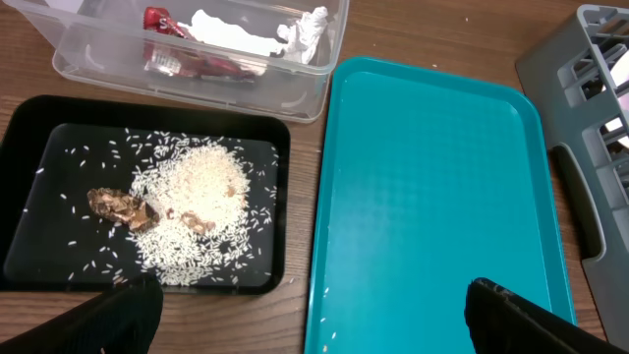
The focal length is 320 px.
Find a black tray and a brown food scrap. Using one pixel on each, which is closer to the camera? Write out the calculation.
Black tray: at (57, 123), depth: about 34.1 cm
Brown food scrap: at (114, 206), depth: about 30.3 cm
Depths: 30.3 < 34.1
Closer to the camera: brown food scrap
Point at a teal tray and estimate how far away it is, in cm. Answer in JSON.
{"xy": [437, 215], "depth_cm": 38.4}
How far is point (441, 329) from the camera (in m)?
0.34
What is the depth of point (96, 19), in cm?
28.7
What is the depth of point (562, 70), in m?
0.43
